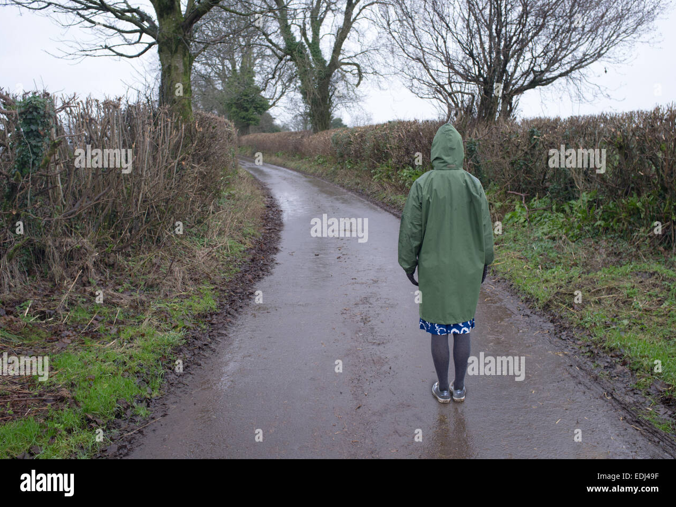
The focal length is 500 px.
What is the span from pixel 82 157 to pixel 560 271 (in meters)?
6.52

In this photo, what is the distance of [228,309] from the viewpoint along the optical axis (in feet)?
21.4

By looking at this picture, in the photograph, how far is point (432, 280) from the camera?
393cm

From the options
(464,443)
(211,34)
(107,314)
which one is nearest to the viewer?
(464,443)

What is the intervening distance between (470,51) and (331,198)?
6.22 metres

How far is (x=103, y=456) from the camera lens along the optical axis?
11.4ft

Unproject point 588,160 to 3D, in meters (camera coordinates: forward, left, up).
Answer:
(8.08, -4.03, 1.49)

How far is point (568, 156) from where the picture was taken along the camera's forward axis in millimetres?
8591

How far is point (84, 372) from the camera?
14.4ft

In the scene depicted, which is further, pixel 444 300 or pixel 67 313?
pixel 67 313

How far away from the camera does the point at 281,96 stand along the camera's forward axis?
34855 millimetres

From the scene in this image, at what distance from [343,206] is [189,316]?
9613 millimetres

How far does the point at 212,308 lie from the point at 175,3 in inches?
335

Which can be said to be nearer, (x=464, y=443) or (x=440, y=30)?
(x=464, y=443)

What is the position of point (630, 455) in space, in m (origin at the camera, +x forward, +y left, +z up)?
(3.36, -1.96, -1.35)

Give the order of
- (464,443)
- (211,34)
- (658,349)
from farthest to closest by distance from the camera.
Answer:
(211,34) → (658,349) → (464,443)

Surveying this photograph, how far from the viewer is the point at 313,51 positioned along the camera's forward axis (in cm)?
2990

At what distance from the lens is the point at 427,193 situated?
3.91 metres

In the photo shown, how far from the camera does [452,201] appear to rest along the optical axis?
3.86 metres

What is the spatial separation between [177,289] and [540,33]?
1294 centimetres

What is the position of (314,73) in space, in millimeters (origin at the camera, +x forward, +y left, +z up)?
(28426, 1353, 10200)
